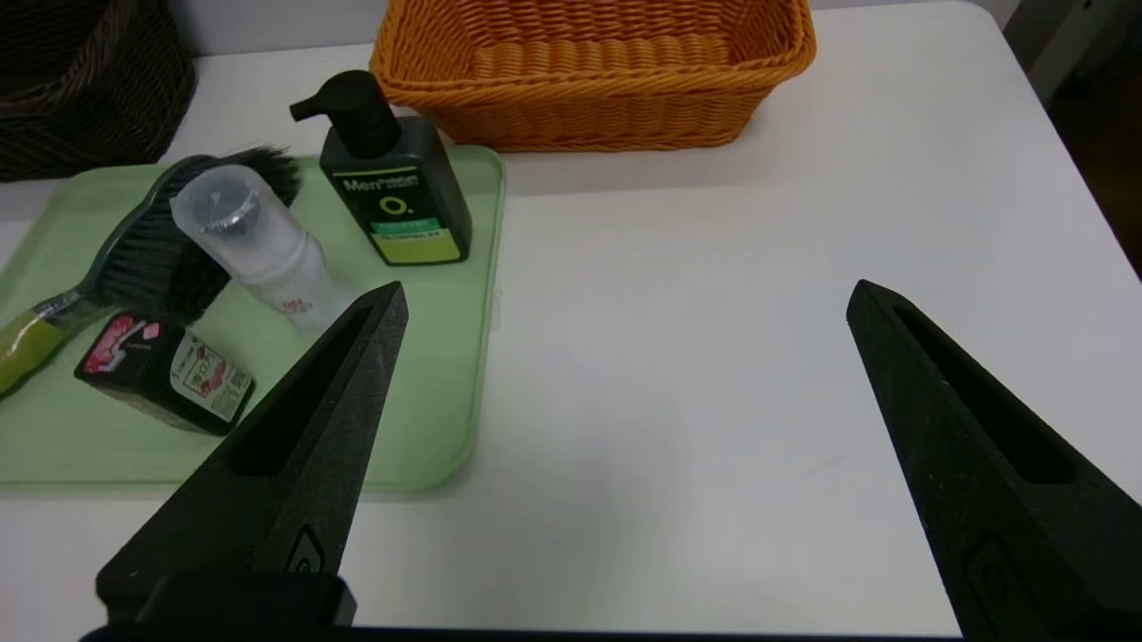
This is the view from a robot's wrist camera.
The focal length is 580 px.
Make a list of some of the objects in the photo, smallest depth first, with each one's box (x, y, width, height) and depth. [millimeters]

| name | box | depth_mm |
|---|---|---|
| clear plastic bottle | [171, 165, 182, 176] | 243 |
| black box | [74, 311, 180, 124] | 296 |
| black pump bottle | [290, 70, 182, 195] | 328 |
| green tray | [0, 146, 504, 347] | 371 |
| black bristle brush | [0, 147, 300, 251] | 383 |
| dark brown wicker basket | [0, 0, 194, 181] | 409 |
| orange wicker basket | [370, 0, 445, 152] | 488 |

